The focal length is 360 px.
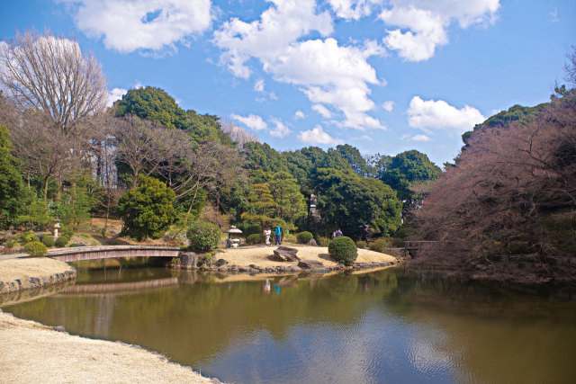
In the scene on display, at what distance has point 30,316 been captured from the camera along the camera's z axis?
873 centimetres

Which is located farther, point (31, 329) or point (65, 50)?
point (65, 50)

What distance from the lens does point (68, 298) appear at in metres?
11.0

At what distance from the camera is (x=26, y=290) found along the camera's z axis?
11.7m

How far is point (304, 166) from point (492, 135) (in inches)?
944

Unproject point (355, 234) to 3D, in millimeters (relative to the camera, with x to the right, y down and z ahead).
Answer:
(5391, 3356, 28906)

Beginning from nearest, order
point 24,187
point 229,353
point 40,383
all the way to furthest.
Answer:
1. point 40,383
2. point 229,353
3. point 24,187

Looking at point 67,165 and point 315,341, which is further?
point 67,165

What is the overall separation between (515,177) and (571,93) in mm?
6404

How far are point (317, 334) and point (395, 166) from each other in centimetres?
3101

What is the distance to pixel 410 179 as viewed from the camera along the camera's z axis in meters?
35.2

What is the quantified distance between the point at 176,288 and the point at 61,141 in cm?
1114

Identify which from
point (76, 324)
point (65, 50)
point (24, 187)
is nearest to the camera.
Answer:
point (76, 324)

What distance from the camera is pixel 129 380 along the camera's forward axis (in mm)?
4508

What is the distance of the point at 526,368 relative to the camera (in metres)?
6.32

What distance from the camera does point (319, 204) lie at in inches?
1156

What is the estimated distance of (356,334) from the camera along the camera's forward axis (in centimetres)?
820

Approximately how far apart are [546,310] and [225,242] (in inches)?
668

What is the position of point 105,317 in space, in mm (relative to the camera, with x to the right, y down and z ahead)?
(-4529, 3131, 9055)

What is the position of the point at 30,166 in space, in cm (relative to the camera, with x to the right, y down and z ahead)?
(-1366, -133, 1930)

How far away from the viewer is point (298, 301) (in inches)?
453

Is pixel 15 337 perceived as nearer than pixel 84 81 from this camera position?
Yes

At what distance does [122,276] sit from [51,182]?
8950 mm
